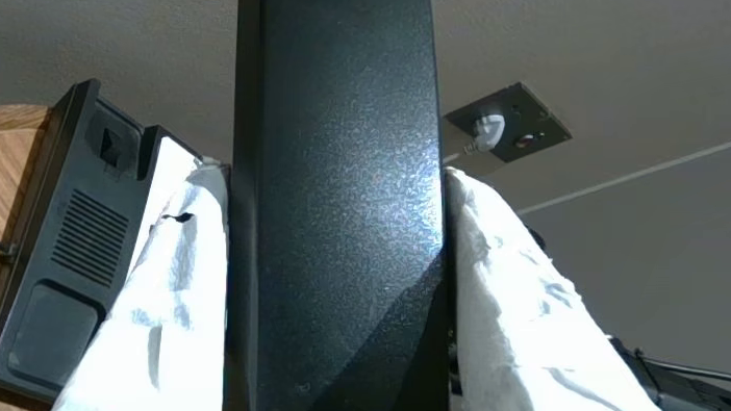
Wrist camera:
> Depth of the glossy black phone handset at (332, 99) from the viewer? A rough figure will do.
11 centimeters
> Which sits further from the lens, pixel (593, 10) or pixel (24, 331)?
pixel (593, 10)
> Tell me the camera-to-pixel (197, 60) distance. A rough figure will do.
59 centimeters
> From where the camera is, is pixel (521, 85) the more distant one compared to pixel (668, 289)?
no
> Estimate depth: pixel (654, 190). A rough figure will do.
101 centimeters
